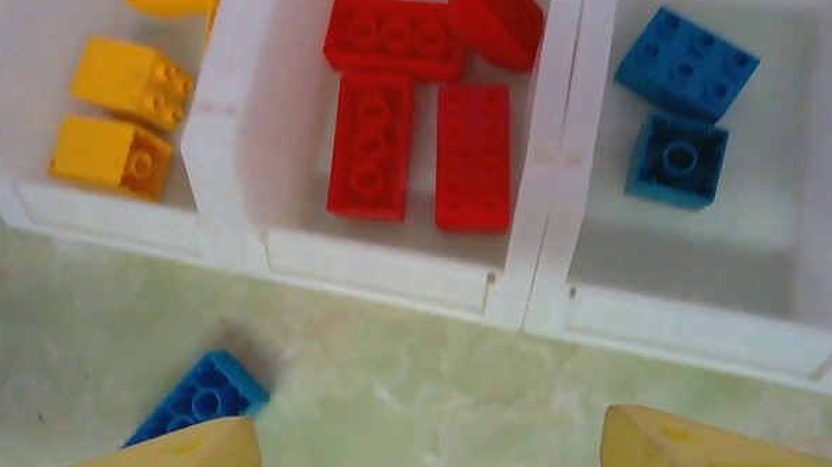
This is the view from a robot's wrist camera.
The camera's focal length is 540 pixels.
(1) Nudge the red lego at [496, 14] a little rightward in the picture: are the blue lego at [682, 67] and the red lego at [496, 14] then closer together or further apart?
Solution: closer together
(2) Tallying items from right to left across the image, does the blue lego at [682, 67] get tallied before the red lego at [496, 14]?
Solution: yes
